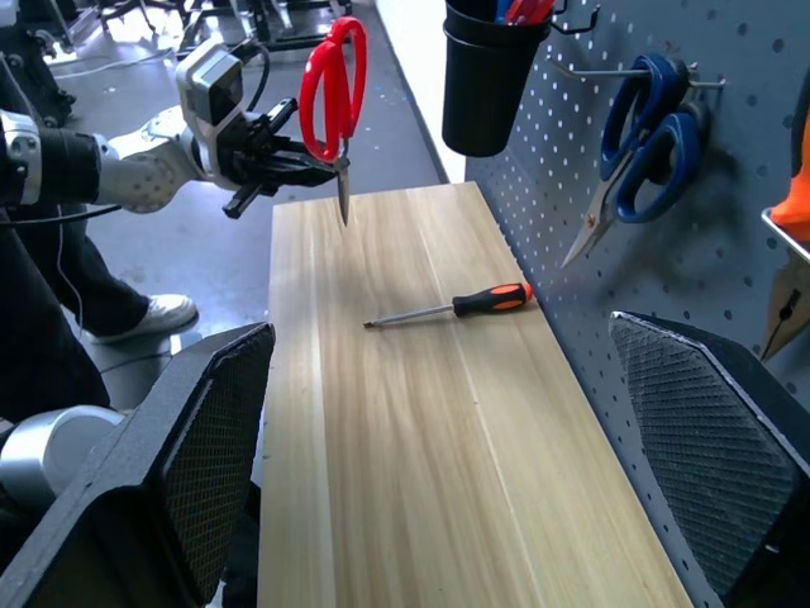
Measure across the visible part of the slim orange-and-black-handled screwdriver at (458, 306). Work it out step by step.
Actual size ~ 17.9 cm
Edges: (365, 326), (532, 292)
Apparent size = sqrt((532 - 365)**2 + (326 - 292)**2) = 170 px
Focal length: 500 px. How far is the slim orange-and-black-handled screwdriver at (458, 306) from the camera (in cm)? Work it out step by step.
Distance from the camera = focal length * actual size / apparent size = 500 * 17.9 / 170 = 52.6 cm
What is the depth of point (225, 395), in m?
0.076
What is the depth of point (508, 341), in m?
0.493
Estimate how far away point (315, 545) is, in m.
0.361
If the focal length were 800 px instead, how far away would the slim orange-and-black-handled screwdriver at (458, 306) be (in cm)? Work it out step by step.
Distance from the camera = focal length * actual size / apparent size = 800 * 17.9 / 170 = 84.2 cm
